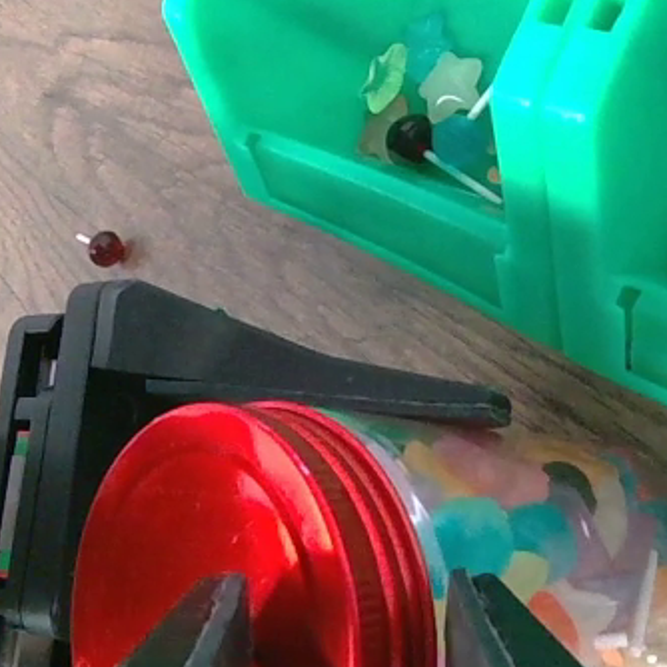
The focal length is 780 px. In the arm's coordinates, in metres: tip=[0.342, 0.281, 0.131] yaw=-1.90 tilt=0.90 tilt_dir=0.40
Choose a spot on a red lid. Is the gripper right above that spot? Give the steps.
Red lid: pixel (268, 492)
Going straight down, the gripper lands at: (346, 618)
Offset right in the image ≈ -0.007 m
Offset up in the image ≈ 0.015 m
Image right, in the arm's axes = (cos(yaw), sin(yaw)) = (cos(-1.90), sin(-1.90)) = (-0.323, -0.946)
Image up, in the arm's axes = (-sin(yaw), cos(yaw)) = (0.946, -0.323)
Move = offset right * image right + offset up * image up = -0.007 * (-0.323, -0.946) + 0.015 * (0.946, -0.323) = (0.016, 0.002) m
Target = tip + move = (0.342, 0.281) + (0.016, 0.002) = (0.358, 0.283) m
Length of the move = sqrt(0.016^2 + 0.002^2) = 0.016 m
Lined up (within 0.02 m)? 0.016 < 0.02, so yes
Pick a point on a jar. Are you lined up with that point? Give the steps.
Jar: pixel (348, 516)
Going straight down, the gripper lands at: (346, 618)
Offset right in the image ≈ 0.003 m
Offset up in the image ≈ 0.013 m
Image right, in the arm's axes = (cos(yaw), sin(yaw)) = (cos(-1.90), sin(-1.90)) = (-0.323, -0.946)
Image up, in the arm's axes = (-sin(yaw), cos(yaw)) = (0.946, -0.323)
Move = offset right * image right + offset up * image up = 0.003 * (-0.323, -0.946) + 0.013 * (0.946, -0.323) = (0.011, -0.007) m
Target = tip + move = (0.342, 0.281) + (0.011, -0.007) = (0.353, 0.274) m
Length of the move = sqrt(0.011^2 + (-0.007)^2) = 0.013 m
Lined up (within 0.02 m)? 0.013 < 0.02, so yes
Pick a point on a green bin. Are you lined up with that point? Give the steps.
Green bin: pixel (646, 2)
Going straight down, the gripper lands at: (346, 618)
Offset right in the image ≈ 0.031 m
Offset up in the image ≈ 0.089 m
Image right, in the arm's axes = (cos(yaw), sin(yaw)) = (cos(-1.90), sin(-1.90)) = (-0.323, -0.946)
Image up, in the arm's axes = (-sin(yaw), cos(yaw)) = (0.946, -0.323)
Move = offset right * image right + offset up * image up = 0.031 * (-0.323, -0.946) + 0.089 * (0.946, -0.323) = (0.074, -0.058) m
Target = tip + move = (0.342, 0.281) + (0.074, -0.058) = (0.416, 0.223) m
Length of the move = sqrt(0.074^2 + (-0.058)^2) = 0.094 m
Lined up (within 0.02 m)? 0.094 >= 0.02, so no
